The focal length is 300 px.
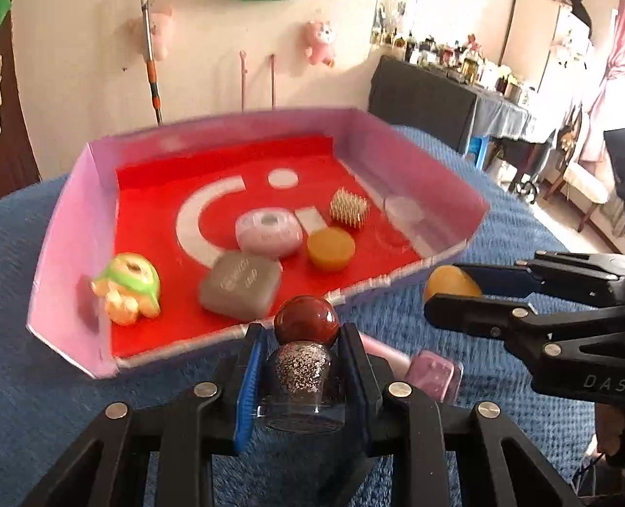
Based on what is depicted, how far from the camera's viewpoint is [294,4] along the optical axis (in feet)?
3.32

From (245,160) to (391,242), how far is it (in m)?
0.18

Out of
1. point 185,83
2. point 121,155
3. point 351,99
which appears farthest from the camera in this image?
point 351,99

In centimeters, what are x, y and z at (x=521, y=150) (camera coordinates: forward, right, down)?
(169.1, 152.5, -74.5)

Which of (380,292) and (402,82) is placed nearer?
(380,292)

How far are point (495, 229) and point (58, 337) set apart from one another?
0.41 m

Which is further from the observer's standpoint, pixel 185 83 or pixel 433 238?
pixel 185 83

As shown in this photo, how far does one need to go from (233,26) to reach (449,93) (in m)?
0.99

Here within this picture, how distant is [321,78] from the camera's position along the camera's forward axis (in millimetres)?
1349

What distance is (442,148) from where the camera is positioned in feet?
1.57

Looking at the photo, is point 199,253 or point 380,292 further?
point 199,253

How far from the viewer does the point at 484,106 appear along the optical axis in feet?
3.40

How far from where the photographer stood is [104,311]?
173 millimetres

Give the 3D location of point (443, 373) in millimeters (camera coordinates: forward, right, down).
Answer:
(160, 81, 73)

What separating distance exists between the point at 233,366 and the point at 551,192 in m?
3.16

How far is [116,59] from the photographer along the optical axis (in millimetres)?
848

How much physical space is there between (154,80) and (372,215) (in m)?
1.11

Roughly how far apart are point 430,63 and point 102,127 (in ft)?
5.41

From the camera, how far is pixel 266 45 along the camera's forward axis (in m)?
1.11

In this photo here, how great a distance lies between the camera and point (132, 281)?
0.16 m

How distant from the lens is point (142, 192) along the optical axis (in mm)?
276

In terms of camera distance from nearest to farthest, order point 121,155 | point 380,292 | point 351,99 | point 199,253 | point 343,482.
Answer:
1. point 343,482
2. point 380,292
3. point 199,253
4. point 121,155
5. point 351,99

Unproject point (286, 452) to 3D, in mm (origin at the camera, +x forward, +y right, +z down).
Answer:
(135, -13, 107)
